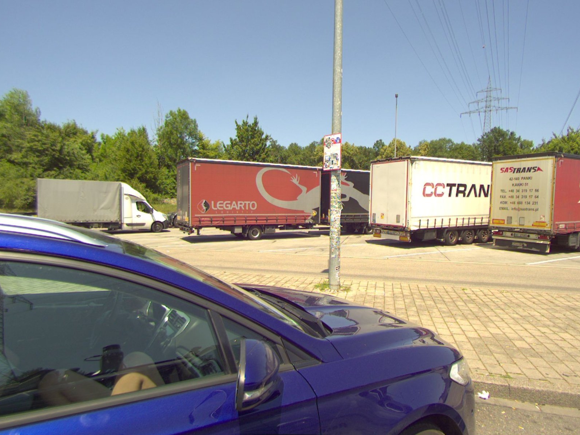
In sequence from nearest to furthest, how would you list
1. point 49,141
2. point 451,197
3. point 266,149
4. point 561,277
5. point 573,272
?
point 561,277, point 573,272, point 451,197, point 49,141, point 266,149

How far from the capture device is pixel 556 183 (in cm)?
1442

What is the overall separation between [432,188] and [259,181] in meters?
8.65

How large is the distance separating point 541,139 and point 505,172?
30.3 metres

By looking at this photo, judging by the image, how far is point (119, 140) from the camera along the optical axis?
137 ft

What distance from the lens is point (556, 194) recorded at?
14.5m

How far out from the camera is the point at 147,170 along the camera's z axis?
37341 mm

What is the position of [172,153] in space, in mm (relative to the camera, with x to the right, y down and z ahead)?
(-13192, -6958, 40158)

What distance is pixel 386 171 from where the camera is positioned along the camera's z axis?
1680 centimetres

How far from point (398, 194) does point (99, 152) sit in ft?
145

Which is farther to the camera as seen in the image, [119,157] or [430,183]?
[119,157]

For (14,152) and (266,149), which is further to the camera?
(266,149)

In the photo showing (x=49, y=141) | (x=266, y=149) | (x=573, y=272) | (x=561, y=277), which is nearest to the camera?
(x=561, y=277)

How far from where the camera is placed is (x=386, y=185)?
16.9 meters

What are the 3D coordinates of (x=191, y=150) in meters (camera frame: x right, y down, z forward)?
(-11.82, -7.78, 42.97)

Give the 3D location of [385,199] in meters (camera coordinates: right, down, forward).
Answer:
(4.51, -0.80, 16.85)

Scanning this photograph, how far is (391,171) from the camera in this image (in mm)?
16549

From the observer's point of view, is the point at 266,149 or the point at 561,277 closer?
the point at 561,277

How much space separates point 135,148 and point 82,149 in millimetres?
7890

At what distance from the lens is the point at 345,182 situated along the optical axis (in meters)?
22.3

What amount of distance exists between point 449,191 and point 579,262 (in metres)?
6.10

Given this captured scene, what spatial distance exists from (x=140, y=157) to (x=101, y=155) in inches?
507

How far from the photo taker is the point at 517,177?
15.3 meters
